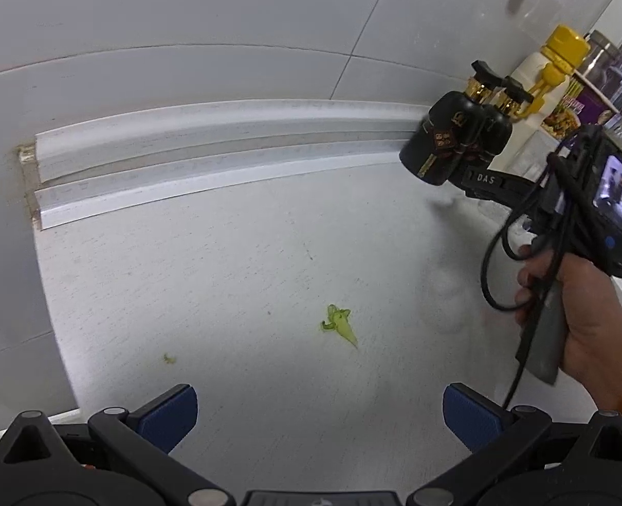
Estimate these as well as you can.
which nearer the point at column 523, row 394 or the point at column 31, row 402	point at column 523, row 394
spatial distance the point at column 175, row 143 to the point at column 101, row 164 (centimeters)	5.6
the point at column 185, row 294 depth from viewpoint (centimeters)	22.2
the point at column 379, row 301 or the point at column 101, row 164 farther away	point at column 379, row 301
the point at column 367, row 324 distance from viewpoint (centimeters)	25.7
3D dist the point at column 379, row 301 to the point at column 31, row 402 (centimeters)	46.5
